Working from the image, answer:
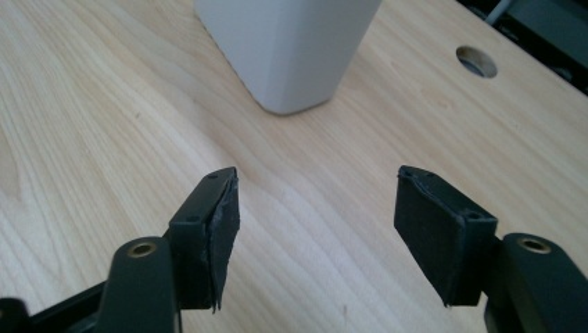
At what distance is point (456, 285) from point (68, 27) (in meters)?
0.29

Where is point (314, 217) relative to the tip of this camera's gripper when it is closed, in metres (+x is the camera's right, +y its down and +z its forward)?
(0.004, 0.025, 0.077)

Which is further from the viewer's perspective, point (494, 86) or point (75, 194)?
point (494, 86)

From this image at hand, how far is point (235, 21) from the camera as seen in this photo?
0.647ft

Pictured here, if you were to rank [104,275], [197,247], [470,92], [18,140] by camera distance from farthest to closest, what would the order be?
1. [470,92]
2. [18,140]
3. [104,275]
4. [197,247]

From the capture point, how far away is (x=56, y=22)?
0.22m

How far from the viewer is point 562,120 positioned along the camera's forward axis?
0.30 m

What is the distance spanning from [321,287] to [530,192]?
7.76 inches

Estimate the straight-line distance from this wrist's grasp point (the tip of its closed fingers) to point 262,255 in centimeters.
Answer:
7.8

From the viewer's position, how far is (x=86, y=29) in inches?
8.84

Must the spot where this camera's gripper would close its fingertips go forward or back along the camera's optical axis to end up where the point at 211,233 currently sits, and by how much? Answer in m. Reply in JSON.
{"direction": "back", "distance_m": 0.043}

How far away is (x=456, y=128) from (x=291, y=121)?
0.486ft

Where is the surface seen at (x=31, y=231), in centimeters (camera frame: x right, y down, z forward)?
(-13.3, 3.3, 15.2)

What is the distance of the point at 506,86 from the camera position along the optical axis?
0.31 m

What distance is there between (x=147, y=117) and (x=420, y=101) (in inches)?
8.76

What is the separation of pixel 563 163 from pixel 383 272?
0.22m

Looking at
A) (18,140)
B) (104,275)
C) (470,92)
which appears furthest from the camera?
(470,92)

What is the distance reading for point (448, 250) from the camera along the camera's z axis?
7.3 centimetres

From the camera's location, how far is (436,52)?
1.029 ft

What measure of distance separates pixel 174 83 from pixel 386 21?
23.3 cm

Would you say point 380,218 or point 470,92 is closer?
point 380,218

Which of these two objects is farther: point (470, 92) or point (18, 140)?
point (470, 92)

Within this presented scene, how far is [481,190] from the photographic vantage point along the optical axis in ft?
0.76

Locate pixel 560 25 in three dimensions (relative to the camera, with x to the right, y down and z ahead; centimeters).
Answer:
(111.6, -58.7, 125.3)

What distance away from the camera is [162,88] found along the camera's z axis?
0.700 feet

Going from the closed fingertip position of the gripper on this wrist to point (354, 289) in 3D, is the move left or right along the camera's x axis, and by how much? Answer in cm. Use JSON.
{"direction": "right", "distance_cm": 2.6}

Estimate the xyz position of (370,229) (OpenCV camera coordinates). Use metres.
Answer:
(0.050, 0.041, 0.194)
